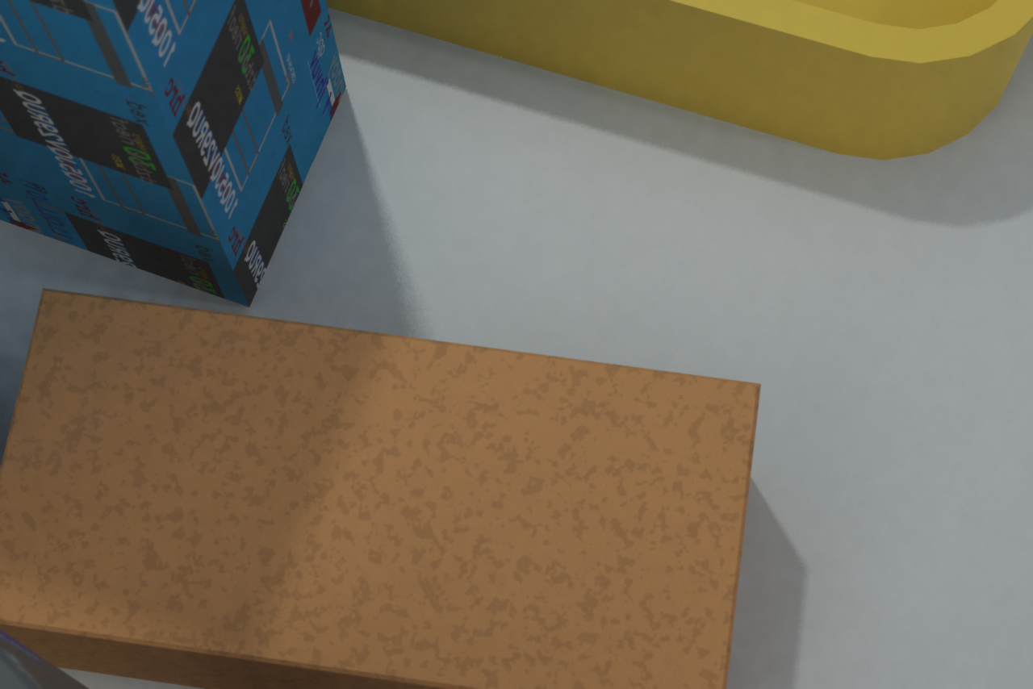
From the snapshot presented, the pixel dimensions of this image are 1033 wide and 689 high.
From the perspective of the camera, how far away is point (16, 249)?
1.520 feet

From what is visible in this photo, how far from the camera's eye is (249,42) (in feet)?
1.284

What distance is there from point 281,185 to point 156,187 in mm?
53

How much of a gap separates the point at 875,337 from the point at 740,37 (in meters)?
0.076

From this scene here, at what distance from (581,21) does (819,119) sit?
0.059m

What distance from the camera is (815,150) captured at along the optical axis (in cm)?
46.7

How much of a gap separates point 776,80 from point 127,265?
0.506 ft

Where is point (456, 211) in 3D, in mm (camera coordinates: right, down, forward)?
(-14, -31, 464)

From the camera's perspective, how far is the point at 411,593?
0.380m

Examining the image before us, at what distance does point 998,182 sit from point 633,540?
0.142m

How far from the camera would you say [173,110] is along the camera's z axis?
36.2 centimetres

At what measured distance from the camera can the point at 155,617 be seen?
14.95 inches

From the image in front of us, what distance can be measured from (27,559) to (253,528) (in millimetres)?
44

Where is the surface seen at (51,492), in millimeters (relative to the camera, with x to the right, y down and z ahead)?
(-90, 29, 388)

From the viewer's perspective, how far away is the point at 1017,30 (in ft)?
1.376

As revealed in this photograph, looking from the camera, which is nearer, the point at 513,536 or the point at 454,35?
the point at 513,536

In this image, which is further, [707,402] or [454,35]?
[454,35]

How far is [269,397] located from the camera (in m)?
0.393

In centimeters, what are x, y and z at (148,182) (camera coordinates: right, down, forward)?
(-7.3, -3.2, 39.8)

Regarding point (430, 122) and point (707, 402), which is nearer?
point (707, 402)

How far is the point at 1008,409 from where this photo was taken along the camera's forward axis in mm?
446
